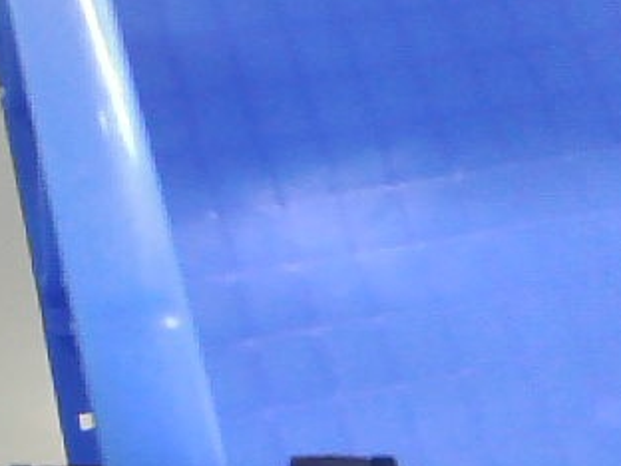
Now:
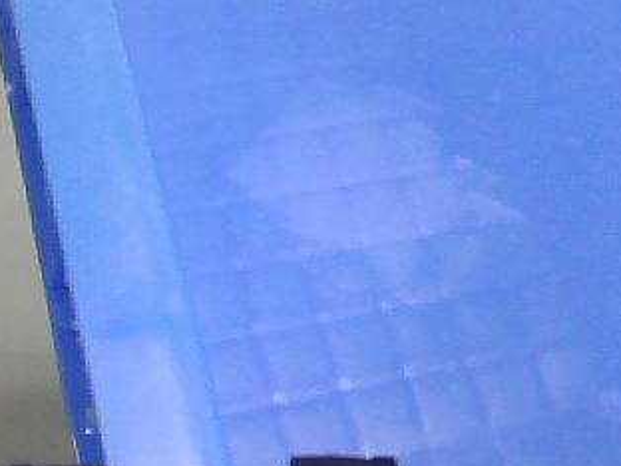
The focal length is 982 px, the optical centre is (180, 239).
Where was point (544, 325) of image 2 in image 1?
[552, 328]
